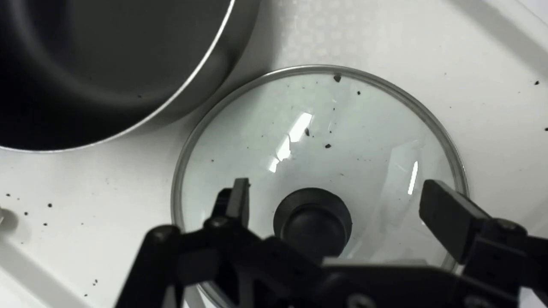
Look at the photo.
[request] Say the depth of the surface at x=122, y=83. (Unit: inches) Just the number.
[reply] 11.2
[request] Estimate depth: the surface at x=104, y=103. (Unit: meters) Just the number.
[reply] 0.286
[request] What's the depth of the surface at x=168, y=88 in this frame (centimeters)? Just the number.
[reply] 27.9
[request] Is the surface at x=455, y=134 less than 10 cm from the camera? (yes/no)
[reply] no
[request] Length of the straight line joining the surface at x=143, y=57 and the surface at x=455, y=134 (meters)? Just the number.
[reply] 0.274
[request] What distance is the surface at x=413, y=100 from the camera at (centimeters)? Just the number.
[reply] 25.5
